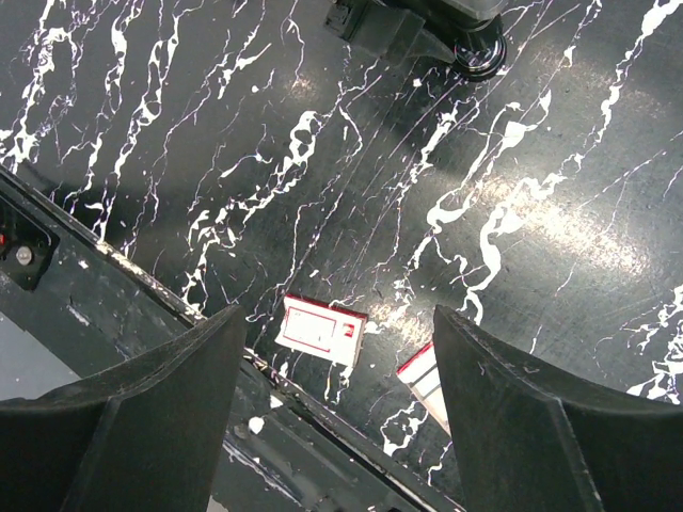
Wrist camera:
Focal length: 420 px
Q1. How much is the distance from pixel x=250, y=277 to pixel x=477, y=246 (centimeters)?
A1. The actual distance between pixel x=250, y=277 and pixel x=477, y=246 is close to 18.8 cm.

Q2. How much is the distance from pixel x=159, y=437 to pixel x=641, y=57 (centimeters)?
A2. The actual distance between pixel x=159, y=437 and pixel x=641, y=57 is close to 34.0 cm.

Q3. How much is the distance from pixel x=83, y=310 to pixel x=83, y=482 (centimeters)?
A3. The actual distance between pixel x=83, y=310 and pixel x=83, y=482 is close to 42.5 cm.

Q4. Range to pixel x=159, y=437 (centimeters)?
A4. In camera coordinates, pixel x=159, y=437 has a depth of 8.1 cm.

Q5. Could you estimate how far pixel x=641, y=57 is from the camera (centimeters)?
A5. The distance from the camera to pixel x=641, y=57 is 26.8 cm.

